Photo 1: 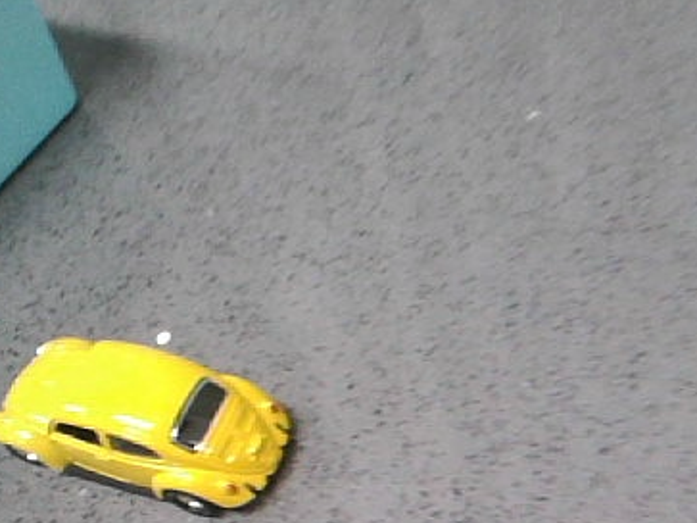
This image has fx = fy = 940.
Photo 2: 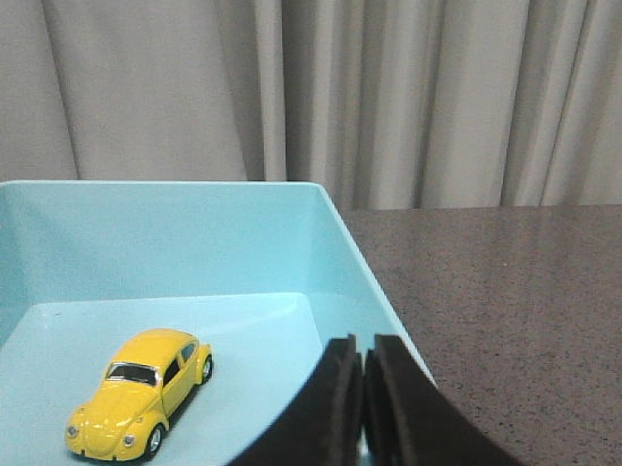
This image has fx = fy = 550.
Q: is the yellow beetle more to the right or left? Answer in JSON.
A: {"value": "left"}
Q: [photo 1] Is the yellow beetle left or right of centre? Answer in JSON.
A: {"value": "left"}
